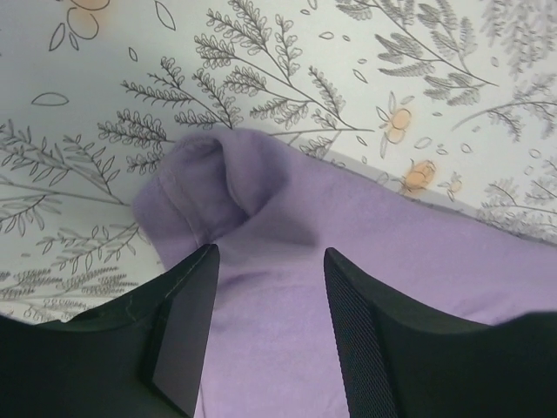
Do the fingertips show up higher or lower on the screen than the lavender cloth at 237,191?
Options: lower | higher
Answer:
lower
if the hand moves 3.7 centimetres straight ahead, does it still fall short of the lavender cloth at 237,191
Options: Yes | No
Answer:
No
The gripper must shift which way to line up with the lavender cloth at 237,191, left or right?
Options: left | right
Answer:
left
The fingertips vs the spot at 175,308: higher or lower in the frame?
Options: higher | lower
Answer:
higher
